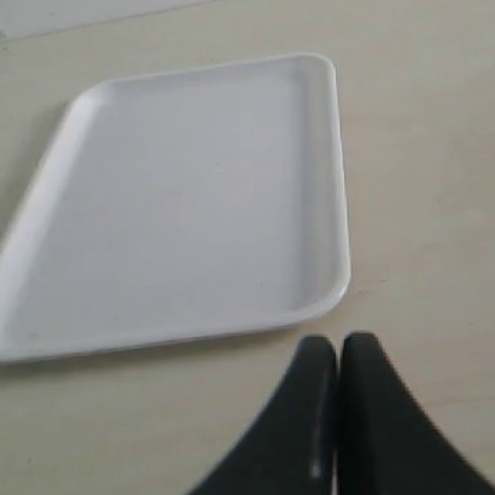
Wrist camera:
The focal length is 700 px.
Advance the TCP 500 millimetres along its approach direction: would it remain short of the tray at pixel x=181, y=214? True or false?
false
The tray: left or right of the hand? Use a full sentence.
For alignment with the tray, the direction of travel is left.
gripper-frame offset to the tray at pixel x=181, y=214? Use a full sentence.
The TCP reaches the tray at pixel x=181, y=214 after a tool-frame translation of 89 millimetres left, 80 millimetres down and 280 millimetres forward.
